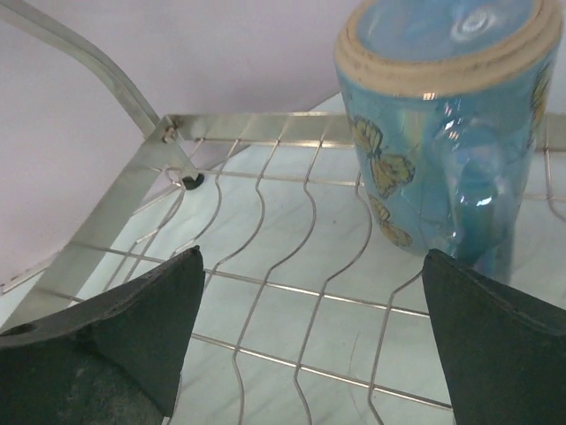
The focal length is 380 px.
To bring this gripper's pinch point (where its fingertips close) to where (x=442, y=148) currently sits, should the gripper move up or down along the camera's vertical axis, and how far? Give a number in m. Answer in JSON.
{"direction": "up", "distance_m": 0.040}

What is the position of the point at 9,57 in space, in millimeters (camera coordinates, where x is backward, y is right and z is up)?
(-336, -227, 128)

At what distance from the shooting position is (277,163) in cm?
31.7

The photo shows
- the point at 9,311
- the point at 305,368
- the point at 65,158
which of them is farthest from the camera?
the point at 65,158

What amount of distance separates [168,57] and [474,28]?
0.326 m

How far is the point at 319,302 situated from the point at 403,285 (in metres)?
0.050

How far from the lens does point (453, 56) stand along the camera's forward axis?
4.88 inches

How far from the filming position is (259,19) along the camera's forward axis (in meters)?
0.402

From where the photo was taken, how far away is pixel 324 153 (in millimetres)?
294

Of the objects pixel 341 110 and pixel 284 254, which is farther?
pixel 341 110

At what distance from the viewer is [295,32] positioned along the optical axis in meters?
0.426

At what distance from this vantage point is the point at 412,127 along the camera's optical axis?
0.445ft

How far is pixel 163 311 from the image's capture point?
4.42 inches

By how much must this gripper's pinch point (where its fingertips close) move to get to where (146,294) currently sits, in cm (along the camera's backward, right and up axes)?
(4.7, -4.7, -0.4)

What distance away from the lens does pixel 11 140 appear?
0.374 meters

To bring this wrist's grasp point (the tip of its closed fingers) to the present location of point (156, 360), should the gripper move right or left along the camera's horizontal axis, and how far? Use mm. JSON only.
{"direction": "left", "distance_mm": 46}

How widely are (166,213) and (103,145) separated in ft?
0.374

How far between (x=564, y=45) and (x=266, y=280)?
14.16 inches

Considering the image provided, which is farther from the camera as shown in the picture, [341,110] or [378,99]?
[341,110]

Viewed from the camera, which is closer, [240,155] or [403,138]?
[403,138]

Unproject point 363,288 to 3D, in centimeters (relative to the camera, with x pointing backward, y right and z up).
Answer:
(-21.8, 4.7, -4.4)

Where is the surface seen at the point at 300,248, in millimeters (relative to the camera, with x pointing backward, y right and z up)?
(-255, 12, -24)

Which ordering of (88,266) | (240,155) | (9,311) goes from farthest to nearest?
(9,311)
(240,155)
(88,266)

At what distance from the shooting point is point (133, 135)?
0.419m

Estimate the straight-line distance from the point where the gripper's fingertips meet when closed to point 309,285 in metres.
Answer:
0.093

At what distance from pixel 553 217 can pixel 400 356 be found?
0.502ft

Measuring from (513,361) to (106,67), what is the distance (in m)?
0.305
